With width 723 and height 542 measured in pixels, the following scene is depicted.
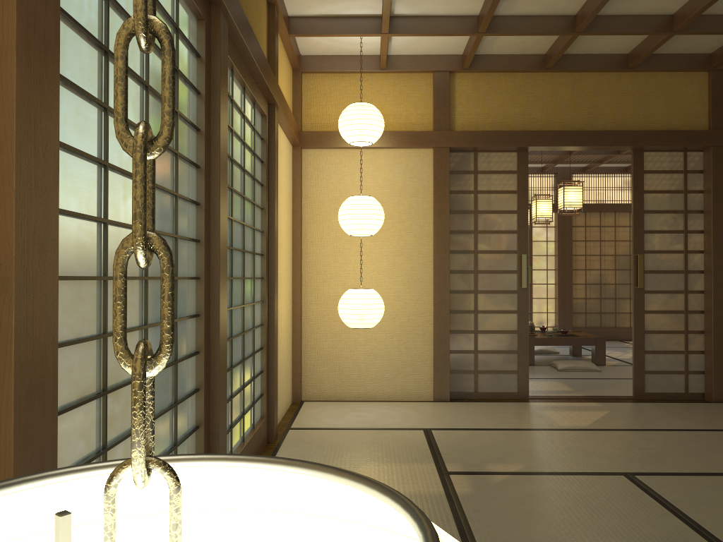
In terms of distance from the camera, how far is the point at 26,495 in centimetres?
26

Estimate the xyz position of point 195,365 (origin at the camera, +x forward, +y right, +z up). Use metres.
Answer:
(2.50, -0.67, -0.38)

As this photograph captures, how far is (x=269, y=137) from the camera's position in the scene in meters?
4.14

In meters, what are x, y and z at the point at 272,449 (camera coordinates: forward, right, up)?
(3.96, -0.56, -1.13)

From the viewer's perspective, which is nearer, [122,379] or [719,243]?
[122,379]

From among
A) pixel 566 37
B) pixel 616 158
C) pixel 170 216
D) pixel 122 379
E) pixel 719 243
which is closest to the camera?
pixel 122 379

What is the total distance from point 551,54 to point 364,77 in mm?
1602

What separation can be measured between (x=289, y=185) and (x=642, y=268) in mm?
3205

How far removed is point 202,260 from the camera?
2.53 m

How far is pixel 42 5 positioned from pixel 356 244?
4.39 metres

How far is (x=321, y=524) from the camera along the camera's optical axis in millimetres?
321

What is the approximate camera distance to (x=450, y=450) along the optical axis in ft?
12.8

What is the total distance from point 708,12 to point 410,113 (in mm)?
2373

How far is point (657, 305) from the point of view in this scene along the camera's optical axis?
5.62 metres

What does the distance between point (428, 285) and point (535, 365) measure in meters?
2.87

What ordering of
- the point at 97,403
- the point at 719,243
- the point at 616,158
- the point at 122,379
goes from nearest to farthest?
the point at 97,403 < the point at 122,379 < the point at 719,243 < the point at 616,158

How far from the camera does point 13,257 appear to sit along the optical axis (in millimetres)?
1107

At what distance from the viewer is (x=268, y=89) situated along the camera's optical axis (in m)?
3.82

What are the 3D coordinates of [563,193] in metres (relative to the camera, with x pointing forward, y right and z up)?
(7.00, 2.26, 0.87)

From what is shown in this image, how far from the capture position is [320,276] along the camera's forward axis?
18.2 feet

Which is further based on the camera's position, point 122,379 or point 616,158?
point 616,158

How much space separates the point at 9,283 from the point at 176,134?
49.1 inches

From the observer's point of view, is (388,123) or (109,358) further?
(388,123)
